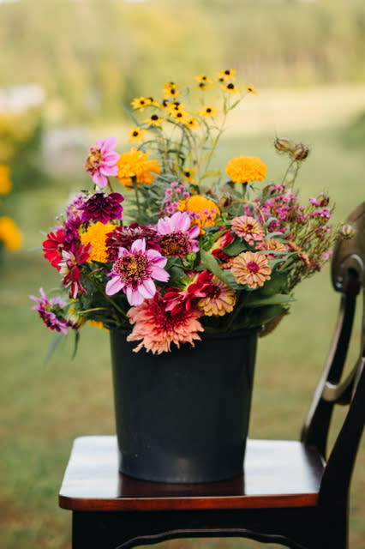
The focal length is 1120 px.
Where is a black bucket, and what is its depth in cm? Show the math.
Position in the image: (184, 407)
Endpoints: (136, 476), (241, 330)
Apparent size = sqrt((241 - 136)^2 + (476 - 330)^2) = 180 px
Physical size ≈ 29.6 cm
Distance from the camera = focal length * physical size / apparent size = 1120 * 29.6 / 180 = 184.2 cm
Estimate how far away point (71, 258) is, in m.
1.749
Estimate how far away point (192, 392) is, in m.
1.829
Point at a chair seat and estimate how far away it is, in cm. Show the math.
Position in the image: (247, 490)
Endpoints: (62, 485), (321, 474)
Apparent size = sqrt((321 - 62)^2 + (485 - 474)^2) = 259 px
Physical size ≈ 43.7 cm
Distance from the camera = focal length * physical size / apparent size = 1120 * 43.7 / 259 = 189.0 cm
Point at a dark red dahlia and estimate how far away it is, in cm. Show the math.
Position in the image: (129, 238)
Endpoints: (105, 244), (157, 233)
Apparent size = sqrt((157 - 105)^2 + (244 - 233)^2) = 53 px
Physical size ≈ 8.2 cm
Distance from the camera = focal length * physical size / apparent size = 1120 * 8.2 / 53 = 173.3 cm
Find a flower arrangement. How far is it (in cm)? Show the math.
Position in the image: (182, 229)
Endpoints: (36, 309), (306, 157)
Apparent size = sqrt((306 - 36)^2 + (309 - 157)^2) = 310 px
Physical size ≈ 50.7 cm
Distance from the camera = focal length * physical size / apparent size = 1120 * 50.7 / 310 = 183.2 cm
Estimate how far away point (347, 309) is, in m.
2.169
